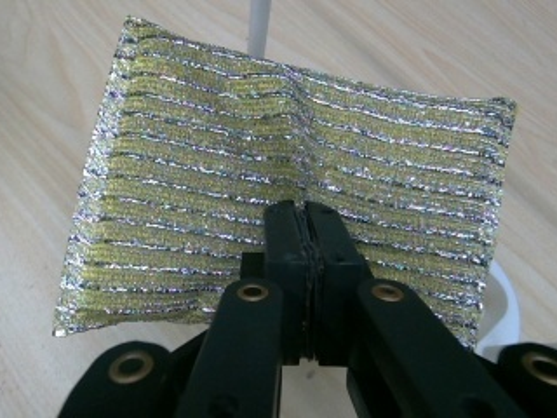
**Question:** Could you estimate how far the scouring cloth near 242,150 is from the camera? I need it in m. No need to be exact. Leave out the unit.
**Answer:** 0.12

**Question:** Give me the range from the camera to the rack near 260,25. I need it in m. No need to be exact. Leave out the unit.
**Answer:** 0.14

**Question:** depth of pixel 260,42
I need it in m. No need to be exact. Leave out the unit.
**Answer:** 0.15

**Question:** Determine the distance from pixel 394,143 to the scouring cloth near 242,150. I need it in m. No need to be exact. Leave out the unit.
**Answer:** 0.05

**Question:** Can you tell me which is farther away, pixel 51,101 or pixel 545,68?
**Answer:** pixel 545,68

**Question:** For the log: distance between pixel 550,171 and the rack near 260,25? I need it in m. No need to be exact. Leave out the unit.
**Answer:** 0.18

